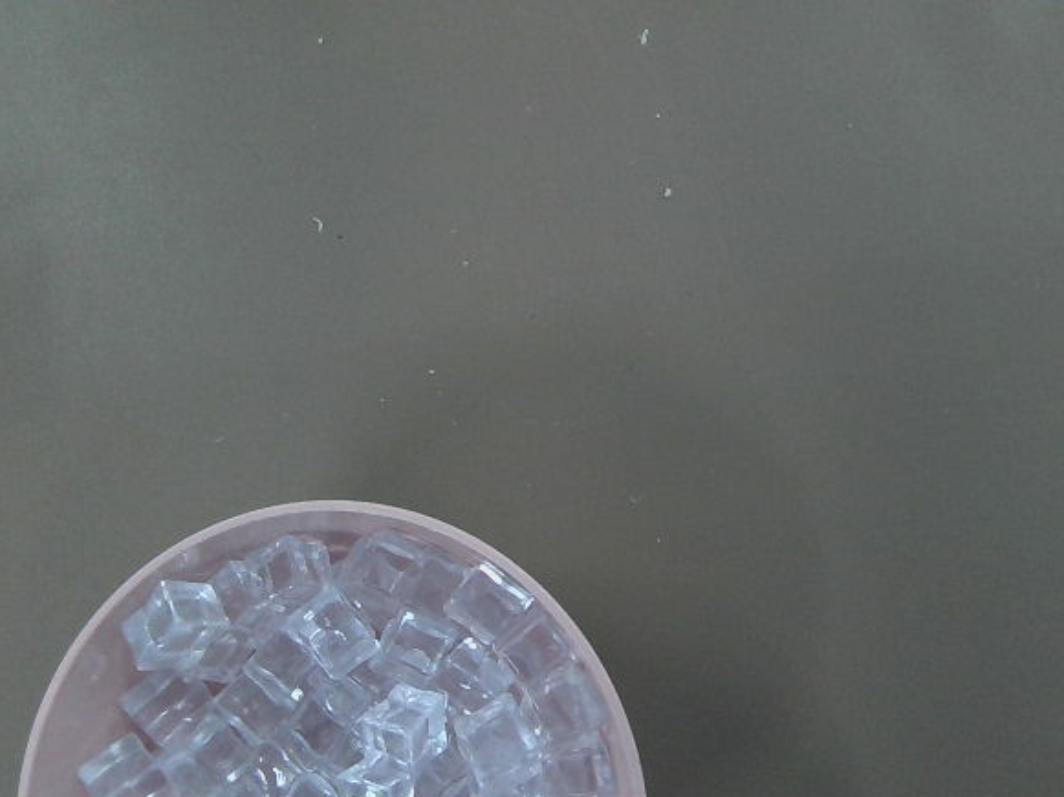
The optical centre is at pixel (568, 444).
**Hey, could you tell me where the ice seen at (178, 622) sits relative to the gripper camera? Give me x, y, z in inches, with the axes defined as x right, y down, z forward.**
-5.1, 2.3, 11.2

